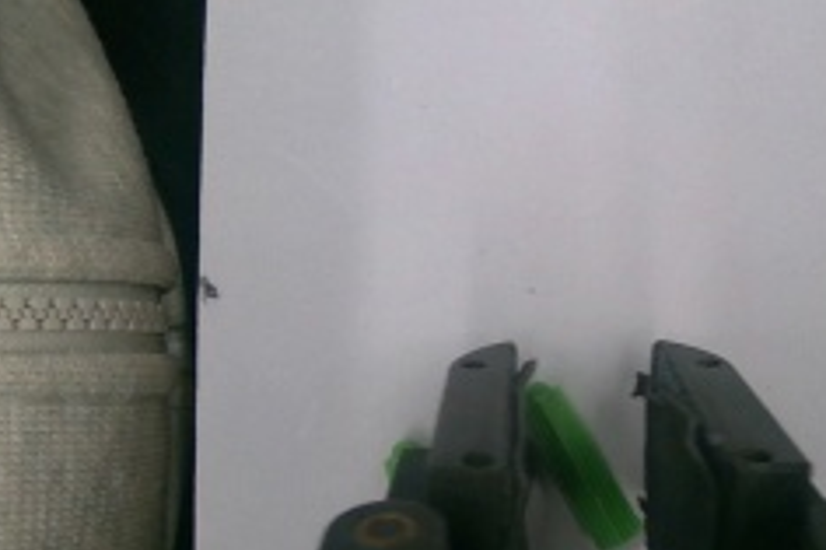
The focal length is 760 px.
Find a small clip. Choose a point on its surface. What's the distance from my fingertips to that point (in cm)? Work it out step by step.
Where the fingertips would meet: pixel (580, 401), depth ≈ 11.2 cm
Small clip: pixel (579, 467), depth ≈ 9.2 cm
Ahead = object depth - fingertip depth = 9.2 - 11.2 = -2.0 cm
Right of the fingertips ≈ -0.2 cm
Down from the fingertips ≈ 0.7 cm
Distance = √(ahead² + right² + down²) = √((-2.0)² + (-0.2)² + 0.7²) = 2.1 cm
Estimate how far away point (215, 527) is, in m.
0.115
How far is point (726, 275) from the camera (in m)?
0.111
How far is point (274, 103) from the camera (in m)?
0.113
